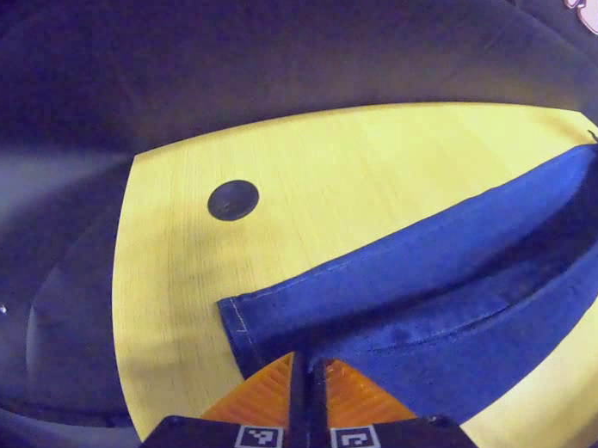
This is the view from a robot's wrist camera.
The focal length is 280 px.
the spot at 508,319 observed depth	0.182 metres
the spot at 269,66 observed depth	0.246 metres
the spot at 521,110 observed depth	0.381 metres
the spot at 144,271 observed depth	0.255 metres
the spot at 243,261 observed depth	0.257 metres
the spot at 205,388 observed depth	0.190 metres
